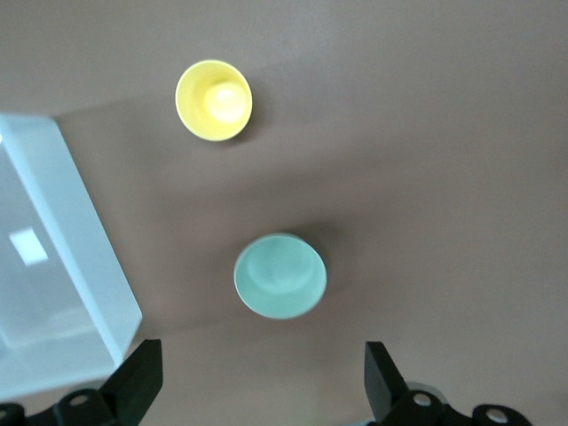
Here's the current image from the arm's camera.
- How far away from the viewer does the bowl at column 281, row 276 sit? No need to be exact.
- Approximately 506mm.
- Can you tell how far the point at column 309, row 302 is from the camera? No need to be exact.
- Approximately 495mm.
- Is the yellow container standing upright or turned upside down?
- It is upright, with its open top facing the camera.
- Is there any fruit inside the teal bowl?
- No, it's empty.
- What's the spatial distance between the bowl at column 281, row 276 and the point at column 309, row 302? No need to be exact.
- Approximately 54mm.
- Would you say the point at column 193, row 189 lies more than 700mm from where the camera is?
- No.
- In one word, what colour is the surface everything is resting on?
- Grey
